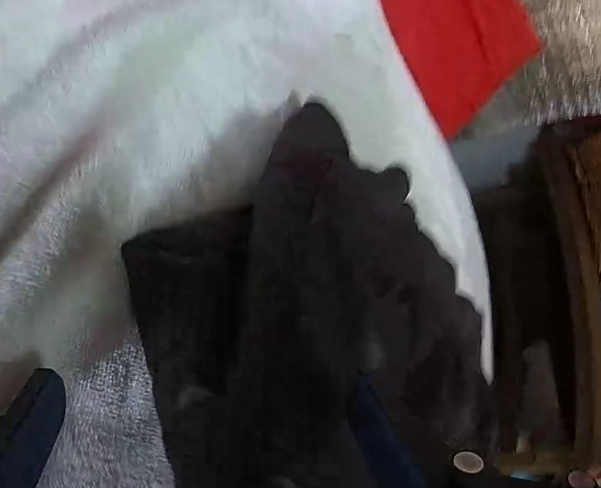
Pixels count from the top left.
Q: Need the camera-distance difference: the spot at pixel (452, 6) minus point (101, 262). A rough figure will do.
A: Close to 544 millimetres.
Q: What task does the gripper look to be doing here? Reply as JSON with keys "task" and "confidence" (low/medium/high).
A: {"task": "handling or picking up dark fabric", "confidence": "low"}
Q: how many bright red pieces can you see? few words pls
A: just one
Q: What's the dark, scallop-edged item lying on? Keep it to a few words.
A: a whitish fabric surface
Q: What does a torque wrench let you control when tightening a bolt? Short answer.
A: how much torque is applied
